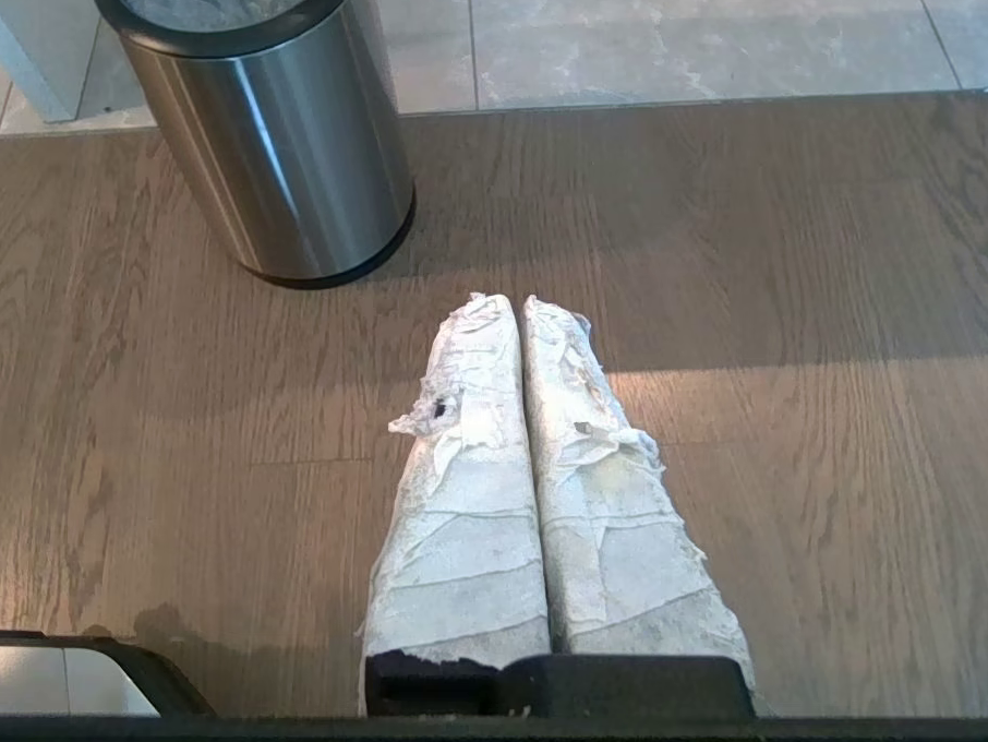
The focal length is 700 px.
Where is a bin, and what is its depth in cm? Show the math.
Position in the image: (277, 131)
Opposite edges: (162, 138), (389, 86)
Size in the image = sqrt((389 - 162)^2 + (138 - 86)^2) = 233 px
Actual size ≈ 20.5 cm
Distance from the camera = focal length * actual size / size in the image = 700 * 20.5 / 233 = 61.6 cm
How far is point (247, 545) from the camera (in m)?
0.672
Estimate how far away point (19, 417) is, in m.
0.729
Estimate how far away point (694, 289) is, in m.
0.781
